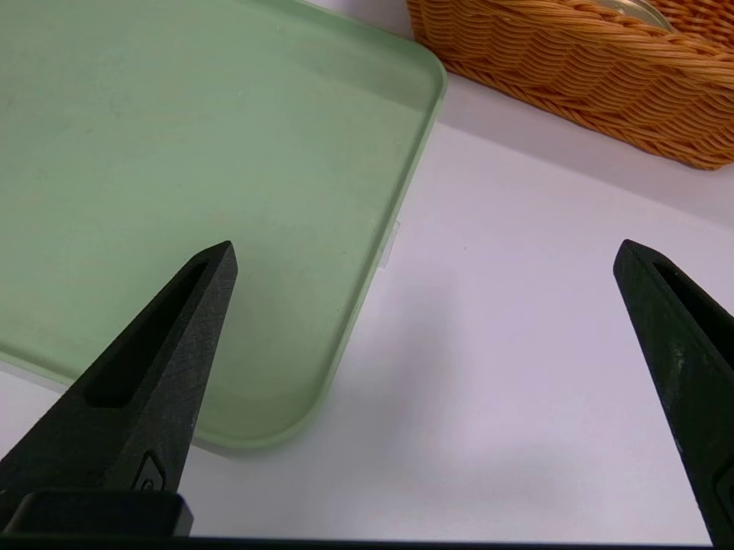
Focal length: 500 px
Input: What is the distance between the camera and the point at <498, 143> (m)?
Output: 0.311
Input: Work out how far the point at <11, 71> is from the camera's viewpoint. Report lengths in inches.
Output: 11.3
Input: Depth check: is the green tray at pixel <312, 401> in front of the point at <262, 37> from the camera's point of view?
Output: yes
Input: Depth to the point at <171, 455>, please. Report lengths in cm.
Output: 8.0
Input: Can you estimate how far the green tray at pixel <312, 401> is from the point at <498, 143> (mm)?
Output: 197
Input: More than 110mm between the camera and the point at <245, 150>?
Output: yes
